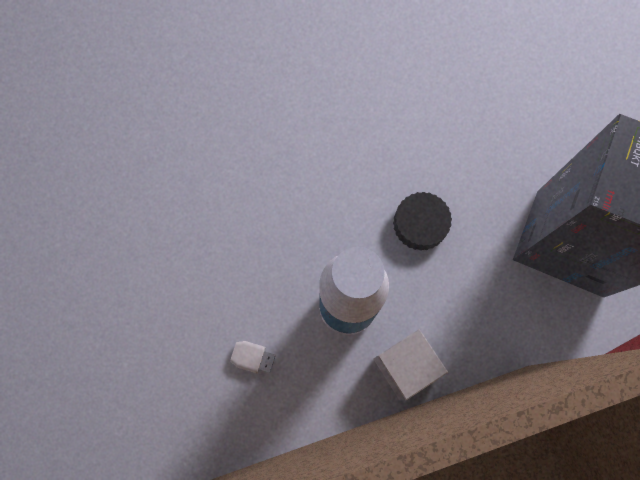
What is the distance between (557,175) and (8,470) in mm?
464

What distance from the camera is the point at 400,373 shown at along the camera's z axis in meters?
0.402

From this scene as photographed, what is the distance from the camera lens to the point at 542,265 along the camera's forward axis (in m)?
0.443

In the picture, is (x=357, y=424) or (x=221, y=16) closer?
(x=357, y=424)

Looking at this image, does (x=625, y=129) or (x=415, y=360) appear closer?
(x=625, y=129)

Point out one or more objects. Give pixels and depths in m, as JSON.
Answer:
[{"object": "cube", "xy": [410, 365], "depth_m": 0.403}, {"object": "bottle", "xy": [353, 290], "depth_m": 0.321}]

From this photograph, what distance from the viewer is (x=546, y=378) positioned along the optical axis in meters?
0.301

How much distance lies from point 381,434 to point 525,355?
0.181 metres

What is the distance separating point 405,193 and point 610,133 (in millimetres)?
169

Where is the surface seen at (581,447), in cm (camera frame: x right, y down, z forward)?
(16.9, 13.4, 36.7)

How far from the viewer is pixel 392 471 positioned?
0.695ft

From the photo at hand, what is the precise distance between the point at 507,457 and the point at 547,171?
233mm

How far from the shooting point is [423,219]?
0.453 metres

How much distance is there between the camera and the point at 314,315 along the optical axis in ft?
1.473

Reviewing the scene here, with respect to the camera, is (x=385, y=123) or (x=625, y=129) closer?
(x=625, y=129)

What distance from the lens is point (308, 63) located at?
0.508 m

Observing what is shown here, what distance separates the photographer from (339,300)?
0.343 metres

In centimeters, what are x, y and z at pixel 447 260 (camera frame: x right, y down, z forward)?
(10.3, 1.7, 46.1)
